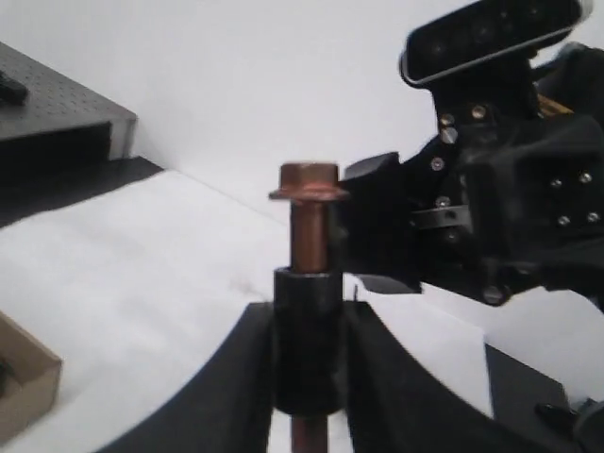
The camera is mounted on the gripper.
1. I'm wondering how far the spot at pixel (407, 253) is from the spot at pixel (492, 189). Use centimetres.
6.8 cm
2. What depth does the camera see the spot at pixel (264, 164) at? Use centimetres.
74.9 cm
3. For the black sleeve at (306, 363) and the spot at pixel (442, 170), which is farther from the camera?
the spot at pixel (442, 170)
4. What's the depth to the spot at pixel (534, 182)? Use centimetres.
15.5 cm
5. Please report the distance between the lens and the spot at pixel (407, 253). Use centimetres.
20.9 cm
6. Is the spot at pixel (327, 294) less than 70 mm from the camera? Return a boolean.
false
